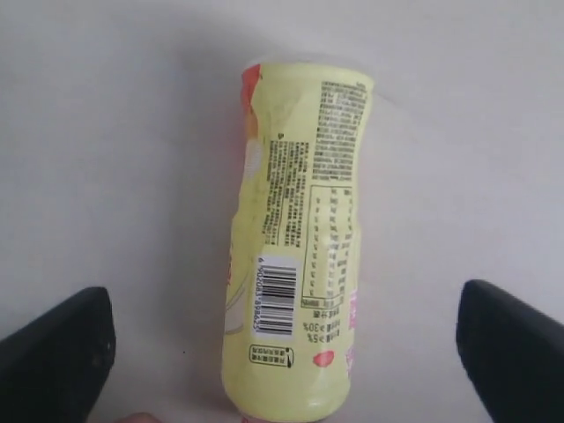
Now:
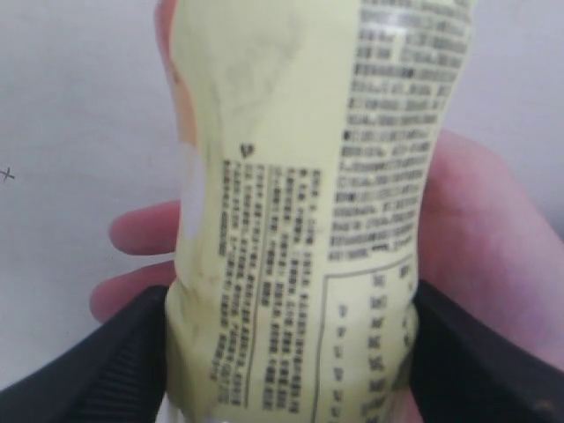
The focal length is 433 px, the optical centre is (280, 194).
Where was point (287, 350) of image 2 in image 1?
moved
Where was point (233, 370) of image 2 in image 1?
moved
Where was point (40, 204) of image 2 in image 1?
out of view
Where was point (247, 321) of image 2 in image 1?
moved
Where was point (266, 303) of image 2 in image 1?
moved
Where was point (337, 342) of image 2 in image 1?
moved
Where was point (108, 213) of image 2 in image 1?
out of view
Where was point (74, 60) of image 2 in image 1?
out of view
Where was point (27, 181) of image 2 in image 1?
out of view
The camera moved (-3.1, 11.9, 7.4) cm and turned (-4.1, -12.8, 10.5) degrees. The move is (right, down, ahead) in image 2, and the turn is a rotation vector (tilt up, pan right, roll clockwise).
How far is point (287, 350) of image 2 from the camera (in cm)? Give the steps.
In image 1: it moved, so can't triangulate
Depth ≈ 7.6 cm
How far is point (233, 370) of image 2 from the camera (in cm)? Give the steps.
In image 1: it moved, so can't triangulate
Depth ≈ 7.6 cm
